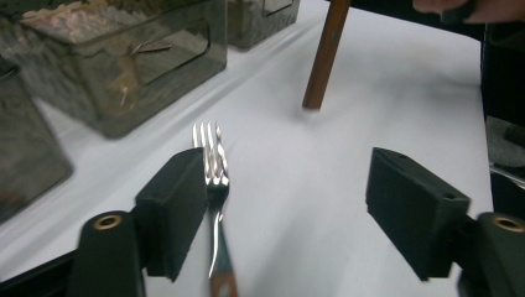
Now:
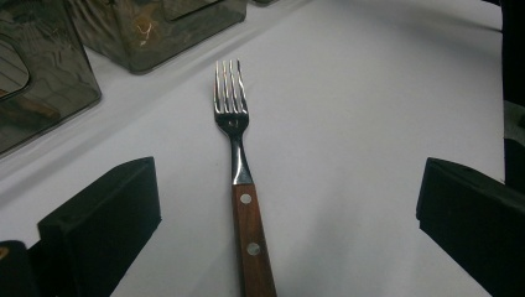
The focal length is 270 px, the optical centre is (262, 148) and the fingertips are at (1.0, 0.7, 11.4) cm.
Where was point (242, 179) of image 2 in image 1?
[221, 265]
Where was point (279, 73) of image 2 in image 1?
[261, 128]
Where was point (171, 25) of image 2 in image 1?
[148, 87]
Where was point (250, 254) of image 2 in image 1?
out of view
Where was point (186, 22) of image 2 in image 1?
[163, 81]
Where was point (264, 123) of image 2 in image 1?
[244, 188]
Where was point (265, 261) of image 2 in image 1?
out of view
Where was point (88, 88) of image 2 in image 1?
[57, 163]
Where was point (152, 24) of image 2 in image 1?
[127, 90]
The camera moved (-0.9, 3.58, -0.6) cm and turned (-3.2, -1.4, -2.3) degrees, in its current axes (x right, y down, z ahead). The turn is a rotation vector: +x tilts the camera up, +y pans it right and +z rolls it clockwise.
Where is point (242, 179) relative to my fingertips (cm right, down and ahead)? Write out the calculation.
Same point in image 1: (221, 265)
Lens distortion: small
Without the rotation = (221, 265) rotated by (3.2, 1.4, 2.3) degrees = (224, 246)
Shift in y = 246 - 179 = 67 px
Pixels from centre = 246 - 148 = 98 px
Depth = (focal length * move down - pixels from centre * move ahead) / shift = (270 * 3.58 - 98 * (-0.6)) / 67 = (966.6 - (-58.8)) / 67 = 1025.4 / 67 = 15.3 cm
Right of the camera = (x - centre x) * depth / focal length = (242 - 262) * 15.3 / 270 = -1.1 cm
Down from the camera = (y - centre y) * depth / focal length = (179 - 148) * 15.3 / 270 = 1.8 cm
Offset = (right, down, depth) - fingertips = (-1.1, 1.8, 15.3) - (1.0, 0.7, 11.4) = (-2.1, 1.1, 3.9) cm
Between the fingers? no
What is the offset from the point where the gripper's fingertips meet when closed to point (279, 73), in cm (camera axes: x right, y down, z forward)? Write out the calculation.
Same point in image 1: (261, 128)
Lens distortion: small
Without the rotation = (261, 128) rotated by (3.2, 1.4, 2.3) degrees = (269, 113)
Shift in y = 113 - 73 = 40 px
Pixels from centre = 113 - 148 = -35 px
Depth = (focal length * move down - pixels from centre * move ahead) / shift = (270 * 3.58 - (-35) * (-0.6)) / 40 = (966.6 - 21) / 40 = 945.6 / 40 = 23.6 cm
Right of the camera = (x - centre x) * depth / focal length = (279 - 262) * 23.6 / 270 = 1.5 cm
Down from the camera = (y - centre y) * depth / focal length = (73 - 148) * 23.6 / 270 = -6.6 cm
Offset = (right, down, depth) - fingertips = (1.5, -6.6, 23.6) - (1.0, 0.7, 11.4) = (0.5, -7.3, 12.2) cm
Between the fingers? no
